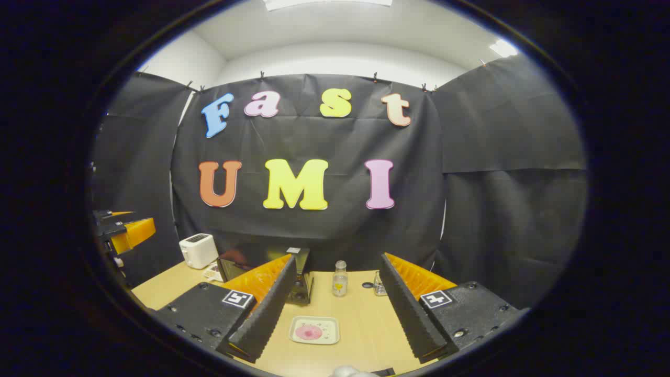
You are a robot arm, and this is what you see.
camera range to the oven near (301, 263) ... 54.0 centimetres.
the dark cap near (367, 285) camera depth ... 64.7 centimetres.
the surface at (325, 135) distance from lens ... 92.3 centimetres.
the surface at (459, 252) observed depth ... 71.9 centimetres.
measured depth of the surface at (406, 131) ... 95.0 centimetres.
